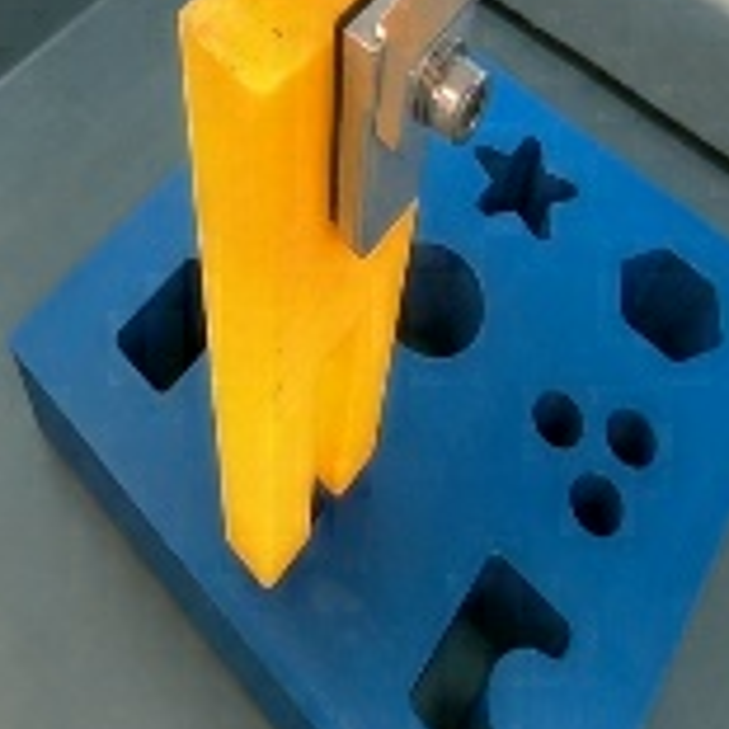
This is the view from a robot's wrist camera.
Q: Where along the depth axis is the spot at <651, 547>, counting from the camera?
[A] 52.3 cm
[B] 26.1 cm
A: [B]
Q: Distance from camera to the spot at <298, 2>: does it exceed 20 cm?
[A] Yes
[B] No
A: [B]
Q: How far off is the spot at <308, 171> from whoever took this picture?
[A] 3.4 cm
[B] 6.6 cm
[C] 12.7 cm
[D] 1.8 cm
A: [C]
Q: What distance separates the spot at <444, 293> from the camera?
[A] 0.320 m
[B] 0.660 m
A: [A]
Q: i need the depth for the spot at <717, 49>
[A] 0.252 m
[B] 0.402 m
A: [B]
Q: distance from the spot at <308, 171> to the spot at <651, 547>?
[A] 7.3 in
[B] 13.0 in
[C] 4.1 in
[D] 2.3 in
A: [A]
